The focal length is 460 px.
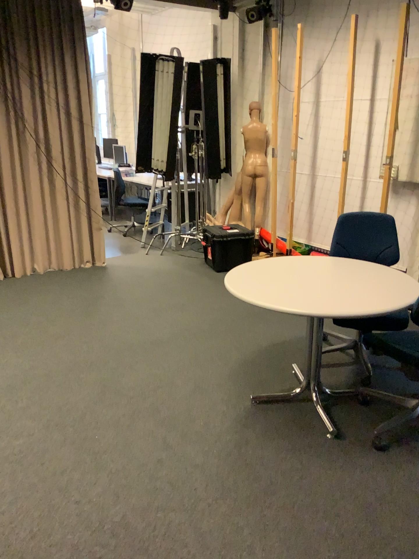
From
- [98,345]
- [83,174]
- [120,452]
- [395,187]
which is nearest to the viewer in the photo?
[120,452]

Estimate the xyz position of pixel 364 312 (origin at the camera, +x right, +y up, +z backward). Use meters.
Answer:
(0.68, -0.17, -2.01)

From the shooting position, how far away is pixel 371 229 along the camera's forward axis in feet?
10.1

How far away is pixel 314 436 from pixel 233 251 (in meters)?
2.76

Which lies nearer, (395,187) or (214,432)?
(214,432)

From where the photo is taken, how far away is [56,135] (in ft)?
15.2

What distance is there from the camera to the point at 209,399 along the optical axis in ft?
8.74

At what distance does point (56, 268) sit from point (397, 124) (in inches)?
143

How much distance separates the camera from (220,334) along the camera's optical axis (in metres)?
3.51

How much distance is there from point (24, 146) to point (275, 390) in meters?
3.42

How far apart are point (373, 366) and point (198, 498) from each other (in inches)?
62.8

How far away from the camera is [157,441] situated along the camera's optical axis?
7.55 ft

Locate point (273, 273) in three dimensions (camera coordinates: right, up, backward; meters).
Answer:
(0.35, 0.00, -2.51)

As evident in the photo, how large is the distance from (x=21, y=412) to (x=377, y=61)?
411 centimetres

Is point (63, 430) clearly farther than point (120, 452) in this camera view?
Yes

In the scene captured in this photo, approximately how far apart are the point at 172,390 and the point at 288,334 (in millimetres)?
1142

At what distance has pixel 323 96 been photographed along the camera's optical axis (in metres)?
4.94

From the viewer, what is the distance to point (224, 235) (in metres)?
4.91

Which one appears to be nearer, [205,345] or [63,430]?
[63,430]

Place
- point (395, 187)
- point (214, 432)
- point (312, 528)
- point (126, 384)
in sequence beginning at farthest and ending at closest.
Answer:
point (395, 187) → point (126, 384) → point (214, 432) → point (312, 528)

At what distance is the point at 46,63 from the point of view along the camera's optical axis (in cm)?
447

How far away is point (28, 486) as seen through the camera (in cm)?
200

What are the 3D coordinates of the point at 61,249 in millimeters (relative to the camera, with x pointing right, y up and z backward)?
(-1582, 262, -4969)
